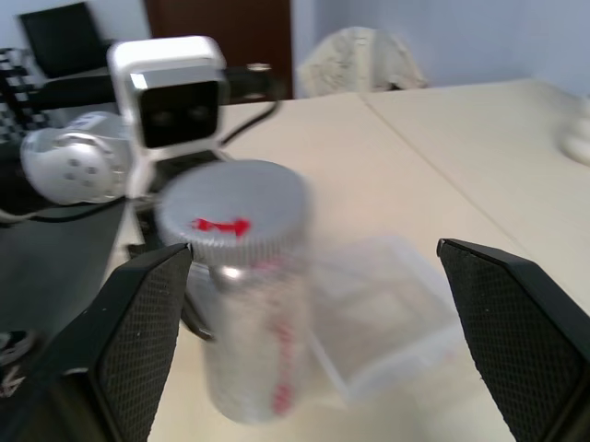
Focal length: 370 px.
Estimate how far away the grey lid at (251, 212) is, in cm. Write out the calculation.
Real size ≈ 5.0 cm
Endpoints: (157, 212), (307, 212)
Apparent size = 307 - 157 = 150 px
Depth = focal length * real size / apparent size = 370 * 5.0 / 150 = 12.3 cm
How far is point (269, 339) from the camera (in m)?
0.13
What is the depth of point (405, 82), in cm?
113.5
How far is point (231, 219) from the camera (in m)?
0.12
